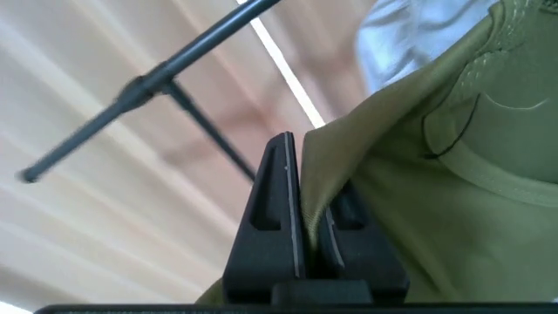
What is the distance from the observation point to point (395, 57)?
506 millimetres

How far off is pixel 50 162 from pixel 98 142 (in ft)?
1.076

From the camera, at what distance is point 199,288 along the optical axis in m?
1.268

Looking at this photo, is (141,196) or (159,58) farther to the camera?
(141,196)

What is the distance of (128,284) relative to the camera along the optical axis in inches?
46.31

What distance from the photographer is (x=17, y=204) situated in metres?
0.860

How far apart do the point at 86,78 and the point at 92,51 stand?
0.241 ft

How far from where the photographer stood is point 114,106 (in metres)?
0.423

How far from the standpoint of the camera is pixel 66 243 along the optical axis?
982 millimetres

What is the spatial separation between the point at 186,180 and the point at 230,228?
10.64 inches

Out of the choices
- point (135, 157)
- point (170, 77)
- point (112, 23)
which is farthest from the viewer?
point (135, 157)

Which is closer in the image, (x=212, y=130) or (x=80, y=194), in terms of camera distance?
(x=212, y=130)

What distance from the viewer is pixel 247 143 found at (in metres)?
0.831

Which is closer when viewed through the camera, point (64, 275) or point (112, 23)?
point (112, 23)

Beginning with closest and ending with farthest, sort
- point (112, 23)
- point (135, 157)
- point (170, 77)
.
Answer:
point (170, 77)
point (112, 23)
point (135, 157)

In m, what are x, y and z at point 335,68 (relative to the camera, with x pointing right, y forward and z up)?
(0.157, 0.711, 0.228)

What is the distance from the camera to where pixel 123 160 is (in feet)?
2.672

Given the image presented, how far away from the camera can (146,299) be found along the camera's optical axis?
4.100 ft

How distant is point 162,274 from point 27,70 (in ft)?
2.817

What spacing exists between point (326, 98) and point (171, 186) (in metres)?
0.544

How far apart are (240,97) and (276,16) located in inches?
8.71

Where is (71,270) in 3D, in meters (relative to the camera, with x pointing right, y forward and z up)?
(-0.764, 1.071, -0.427)

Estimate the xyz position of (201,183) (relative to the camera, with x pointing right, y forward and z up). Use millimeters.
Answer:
(-227, 902, -80)
